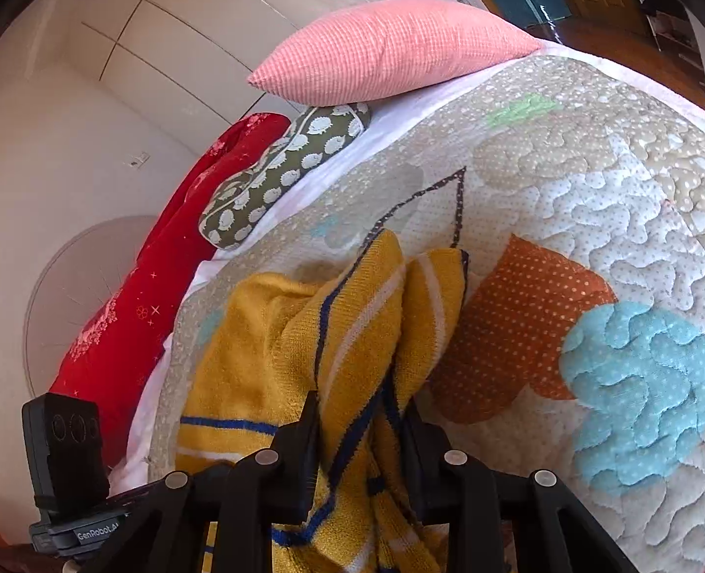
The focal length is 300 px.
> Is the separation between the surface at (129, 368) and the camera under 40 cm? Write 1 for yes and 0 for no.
0
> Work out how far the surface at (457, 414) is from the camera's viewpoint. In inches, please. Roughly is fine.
6 in
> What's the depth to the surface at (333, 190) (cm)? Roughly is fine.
41 cm
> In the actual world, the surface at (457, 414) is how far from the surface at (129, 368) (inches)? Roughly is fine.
32 in
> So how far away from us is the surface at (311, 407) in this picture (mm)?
99 mm
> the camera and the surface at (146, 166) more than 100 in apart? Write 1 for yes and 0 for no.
0
